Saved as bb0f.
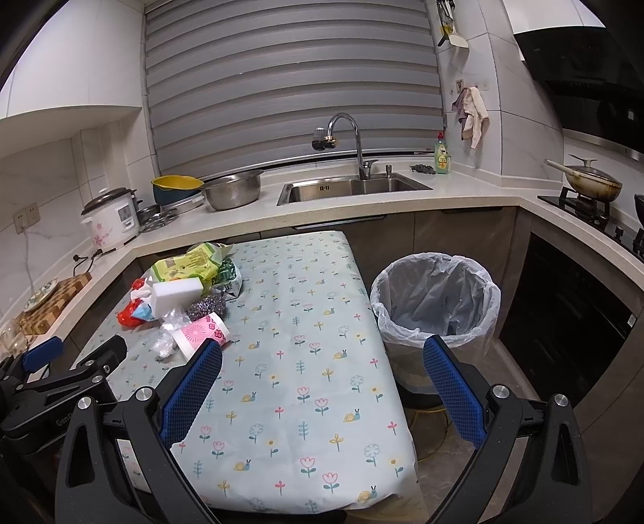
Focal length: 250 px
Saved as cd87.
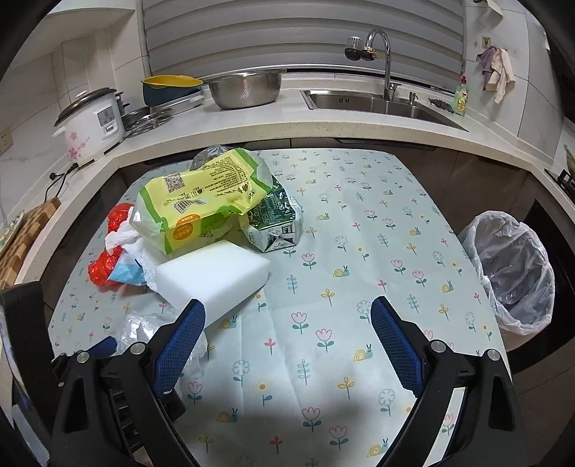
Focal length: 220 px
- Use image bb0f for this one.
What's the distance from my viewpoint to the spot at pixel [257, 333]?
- 39.2 cm
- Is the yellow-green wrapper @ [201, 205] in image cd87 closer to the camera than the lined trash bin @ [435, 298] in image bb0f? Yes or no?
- Yes
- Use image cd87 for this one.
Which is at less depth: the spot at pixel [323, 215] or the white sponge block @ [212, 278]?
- The white sponge block @ [212, 278]
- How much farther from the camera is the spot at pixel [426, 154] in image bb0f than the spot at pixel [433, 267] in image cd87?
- 100.5 cm
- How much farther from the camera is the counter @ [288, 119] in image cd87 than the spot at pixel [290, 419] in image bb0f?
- 21.5 cm
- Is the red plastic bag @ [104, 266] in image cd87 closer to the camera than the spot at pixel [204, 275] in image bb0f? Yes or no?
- Yes
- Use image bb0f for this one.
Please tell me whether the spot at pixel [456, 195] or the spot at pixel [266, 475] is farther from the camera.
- The spot at pixel [456, 195]
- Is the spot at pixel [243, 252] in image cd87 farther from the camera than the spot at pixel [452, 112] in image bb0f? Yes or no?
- No
